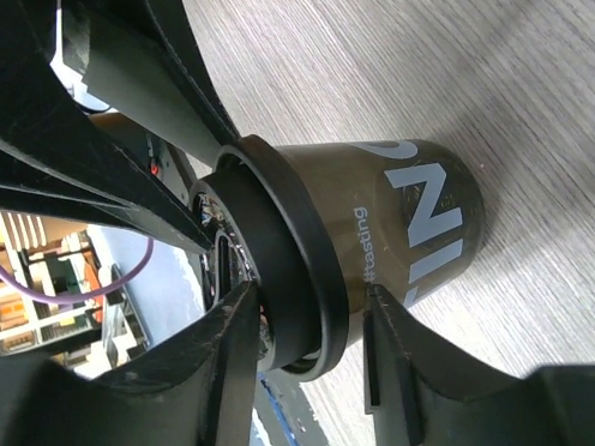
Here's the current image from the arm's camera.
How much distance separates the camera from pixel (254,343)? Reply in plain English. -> 12.5 cm from the camera.
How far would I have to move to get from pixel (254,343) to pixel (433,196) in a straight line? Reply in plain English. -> It comes to 8.8 cm.
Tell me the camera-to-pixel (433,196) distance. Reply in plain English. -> Maybe 17.2 cm.
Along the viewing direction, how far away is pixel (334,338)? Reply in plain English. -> Looks like 14.2 cm.
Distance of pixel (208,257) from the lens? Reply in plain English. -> I'd say 18.1 cm.
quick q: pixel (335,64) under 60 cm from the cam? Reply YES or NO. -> YES.
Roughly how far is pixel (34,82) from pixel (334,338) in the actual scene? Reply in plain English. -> Approximately 10.1 cm.
